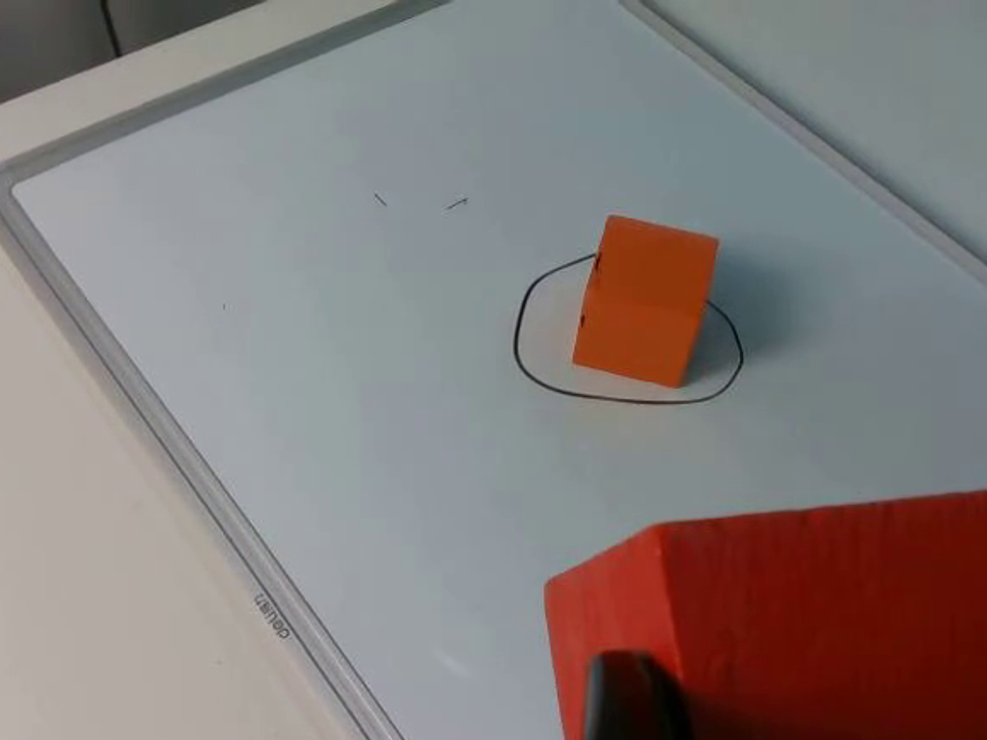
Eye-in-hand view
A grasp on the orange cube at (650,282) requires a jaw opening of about five centimetres.
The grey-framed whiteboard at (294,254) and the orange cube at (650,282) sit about eighteen centimetres from each other.
